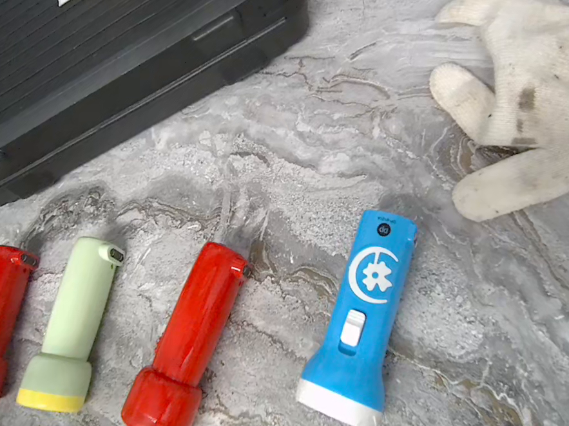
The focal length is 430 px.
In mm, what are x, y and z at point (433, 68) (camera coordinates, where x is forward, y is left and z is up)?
(322, -111, 101)

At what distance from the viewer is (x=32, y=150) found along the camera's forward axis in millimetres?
381

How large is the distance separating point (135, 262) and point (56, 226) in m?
0.108

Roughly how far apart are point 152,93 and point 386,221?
8.75 inches

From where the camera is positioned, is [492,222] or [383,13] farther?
[383,13]

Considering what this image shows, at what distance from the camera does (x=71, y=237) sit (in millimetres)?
403

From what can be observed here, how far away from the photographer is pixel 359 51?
0.353 meters

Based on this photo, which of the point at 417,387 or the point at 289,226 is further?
the point at 289,226

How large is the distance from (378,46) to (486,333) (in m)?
0.218

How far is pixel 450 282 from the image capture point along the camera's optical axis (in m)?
0.270

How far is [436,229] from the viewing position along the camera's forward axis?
0.284m

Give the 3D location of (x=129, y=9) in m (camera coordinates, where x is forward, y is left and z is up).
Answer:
(0.355, 0.127, 0.156)

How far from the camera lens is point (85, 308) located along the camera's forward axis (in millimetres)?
339

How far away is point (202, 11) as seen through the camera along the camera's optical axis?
0.325 meters

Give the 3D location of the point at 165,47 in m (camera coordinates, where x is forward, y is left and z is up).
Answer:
(0.332, 0.092, 0.119)

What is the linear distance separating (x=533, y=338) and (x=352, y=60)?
22.9cm

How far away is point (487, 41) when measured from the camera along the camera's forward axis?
288 mm

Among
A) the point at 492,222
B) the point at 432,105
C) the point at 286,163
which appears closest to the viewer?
the point at 492,222

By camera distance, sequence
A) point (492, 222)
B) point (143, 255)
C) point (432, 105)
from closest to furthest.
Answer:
point (492, 222) → point (432, 105) → point (143, 255)

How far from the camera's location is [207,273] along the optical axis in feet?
0.978

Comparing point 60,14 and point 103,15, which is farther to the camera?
point 60,14

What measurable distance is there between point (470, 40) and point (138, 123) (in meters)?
0.284

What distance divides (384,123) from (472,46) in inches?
3.24
